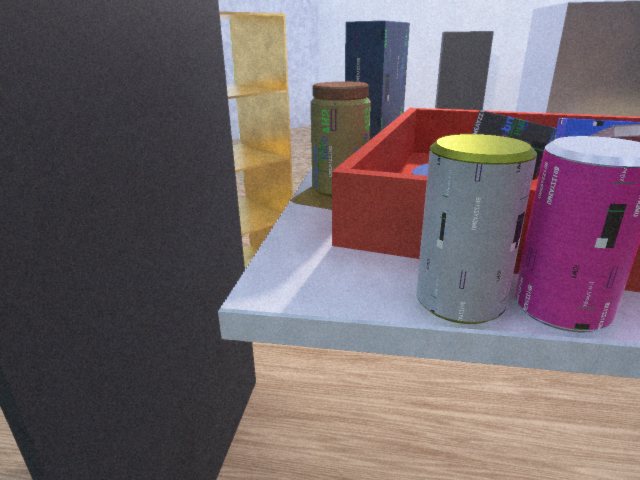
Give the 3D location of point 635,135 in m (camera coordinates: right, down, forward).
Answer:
(0.275, -0.091, 0.378)

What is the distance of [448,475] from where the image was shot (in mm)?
928

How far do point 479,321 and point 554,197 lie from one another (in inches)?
3.78

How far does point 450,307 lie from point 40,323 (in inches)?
15.18

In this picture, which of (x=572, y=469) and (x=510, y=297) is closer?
(x=510, y=297)

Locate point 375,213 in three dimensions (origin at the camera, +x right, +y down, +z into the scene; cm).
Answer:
(5.1, -2.4, 39.5)

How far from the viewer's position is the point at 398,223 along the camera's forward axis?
1.282 feet

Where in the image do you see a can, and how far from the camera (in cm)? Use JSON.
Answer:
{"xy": [581, 233], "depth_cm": 26.8}

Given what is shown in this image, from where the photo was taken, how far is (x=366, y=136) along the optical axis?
0.531m

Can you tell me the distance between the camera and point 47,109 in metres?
0.418

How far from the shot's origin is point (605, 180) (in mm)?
251

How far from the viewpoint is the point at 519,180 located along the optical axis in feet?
0.861

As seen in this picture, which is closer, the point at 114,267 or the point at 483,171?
the point at 483,171

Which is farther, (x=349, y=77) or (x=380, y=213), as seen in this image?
(x=349, y=77)

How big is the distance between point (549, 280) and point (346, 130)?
0.297 meters

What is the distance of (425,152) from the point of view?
73.9cm

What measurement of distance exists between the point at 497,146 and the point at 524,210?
45 millimetres

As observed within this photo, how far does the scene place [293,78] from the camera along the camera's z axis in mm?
4267
